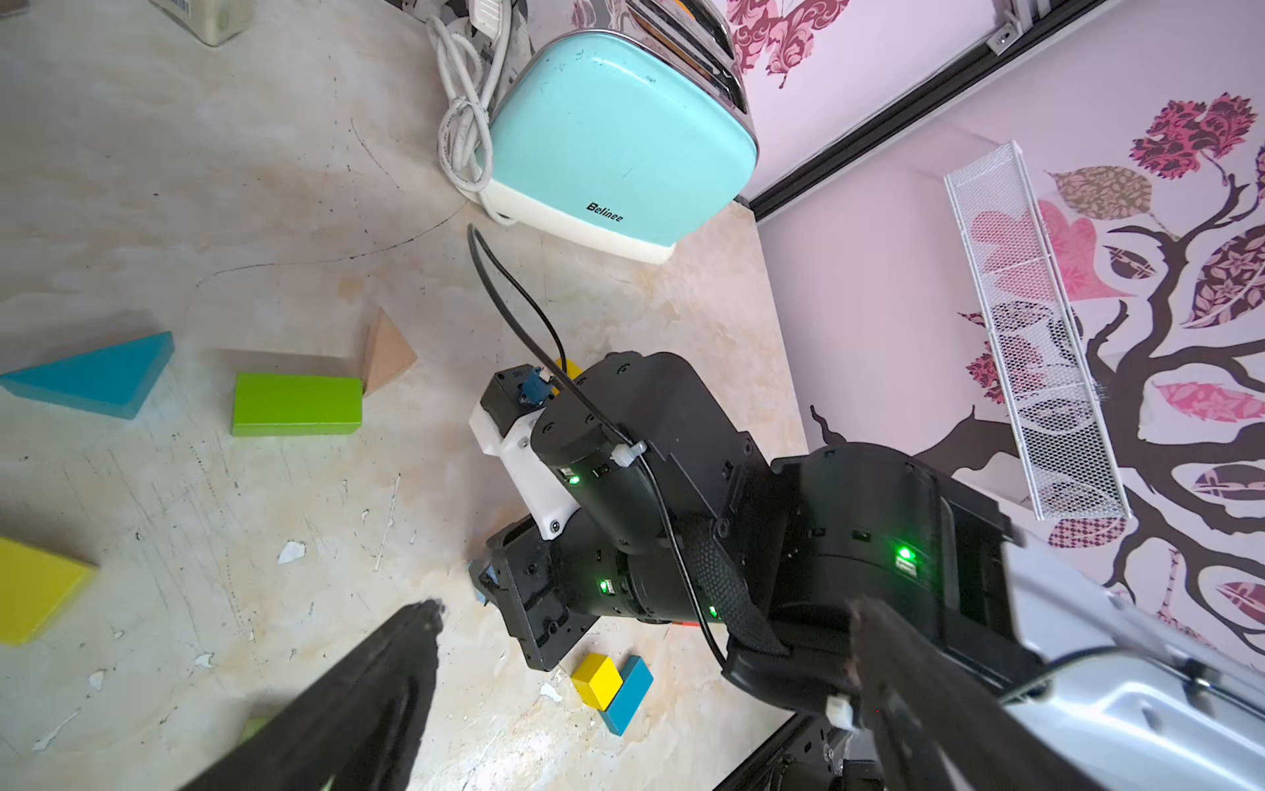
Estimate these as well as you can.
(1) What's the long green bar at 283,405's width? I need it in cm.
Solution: ~3.2 centimeters
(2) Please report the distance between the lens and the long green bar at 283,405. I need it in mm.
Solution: ~251 millimeters
